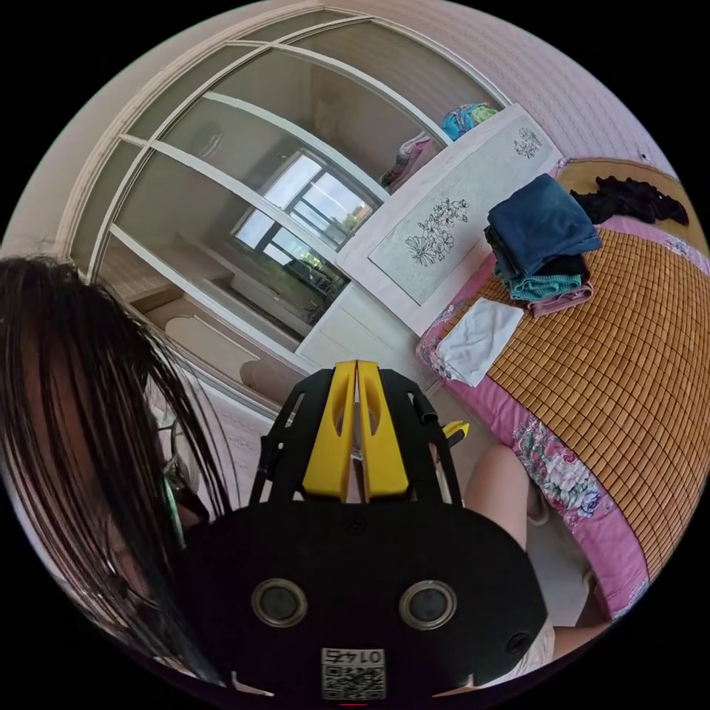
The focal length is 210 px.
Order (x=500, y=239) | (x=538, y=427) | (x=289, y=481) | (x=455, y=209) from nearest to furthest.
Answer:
1. (x=289, y=481)
2. (x=538, y=427)
3. (x=500, y=239)
4. (x=455, y=209)

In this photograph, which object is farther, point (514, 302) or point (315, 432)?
point (514, 302)

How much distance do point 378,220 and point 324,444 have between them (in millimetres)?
843

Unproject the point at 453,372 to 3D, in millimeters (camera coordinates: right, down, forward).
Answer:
(342, 32, 689)

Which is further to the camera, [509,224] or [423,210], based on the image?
[423,210]

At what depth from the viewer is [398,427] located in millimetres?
77

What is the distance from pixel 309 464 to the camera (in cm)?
6.5

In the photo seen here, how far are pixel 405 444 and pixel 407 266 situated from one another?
2.777ft

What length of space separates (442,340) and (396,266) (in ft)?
1.140

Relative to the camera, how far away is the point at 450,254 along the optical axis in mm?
753

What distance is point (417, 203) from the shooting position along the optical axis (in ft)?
2.133

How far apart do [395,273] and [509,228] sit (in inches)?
18.19

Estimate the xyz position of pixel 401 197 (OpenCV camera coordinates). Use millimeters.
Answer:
(172, -634, 639)

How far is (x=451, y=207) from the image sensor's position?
0.653m

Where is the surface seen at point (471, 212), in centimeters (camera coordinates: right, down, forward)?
(48.2, -63.4, 66.0)

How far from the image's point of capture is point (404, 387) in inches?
3.76

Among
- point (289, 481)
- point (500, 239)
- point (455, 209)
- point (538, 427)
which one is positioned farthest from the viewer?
point (455, 209)

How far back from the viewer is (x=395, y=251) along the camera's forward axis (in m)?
0.748

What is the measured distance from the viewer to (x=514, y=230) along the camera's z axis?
1.414 feet

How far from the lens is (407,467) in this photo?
0.063 metres

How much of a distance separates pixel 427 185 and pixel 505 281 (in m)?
0.482
